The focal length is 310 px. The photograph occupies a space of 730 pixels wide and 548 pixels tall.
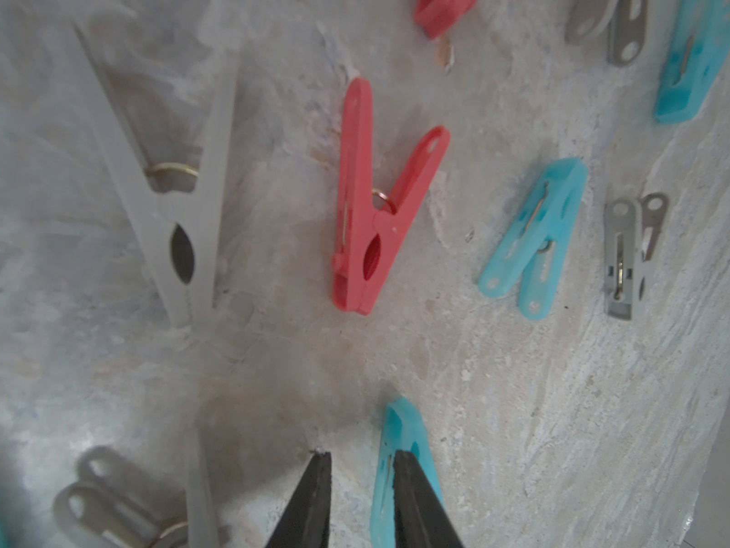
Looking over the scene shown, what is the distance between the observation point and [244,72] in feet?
0.25

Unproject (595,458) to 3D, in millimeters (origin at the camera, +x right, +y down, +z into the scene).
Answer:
(141, 105, 183)

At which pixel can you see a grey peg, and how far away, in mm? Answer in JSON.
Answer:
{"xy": [616, 223], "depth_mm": 142}

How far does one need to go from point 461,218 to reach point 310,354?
6.8 centimetres

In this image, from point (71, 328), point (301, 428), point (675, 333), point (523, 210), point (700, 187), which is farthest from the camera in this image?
point (675, 333)

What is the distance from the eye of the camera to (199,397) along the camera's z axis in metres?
0.08

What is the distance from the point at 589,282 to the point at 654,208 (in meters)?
0.05

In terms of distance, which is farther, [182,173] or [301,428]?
[301,428]

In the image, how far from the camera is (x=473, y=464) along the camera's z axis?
0.447ft

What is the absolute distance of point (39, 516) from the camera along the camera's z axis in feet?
0.23

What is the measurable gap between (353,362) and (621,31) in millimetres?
155

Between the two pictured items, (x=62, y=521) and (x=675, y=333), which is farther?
(x=675, y=333)

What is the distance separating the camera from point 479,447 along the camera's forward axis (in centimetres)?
13.6

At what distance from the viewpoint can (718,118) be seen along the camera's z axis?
0.17 m

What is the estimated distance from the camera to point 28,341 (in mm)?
67

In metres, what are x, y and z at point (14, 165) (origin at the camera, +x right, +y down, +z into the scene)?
(-0.070, -0.020, 0.062)

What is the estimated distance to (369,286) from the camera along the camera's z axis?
8.6 centimetres

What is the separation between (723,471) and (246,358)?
1.544ft
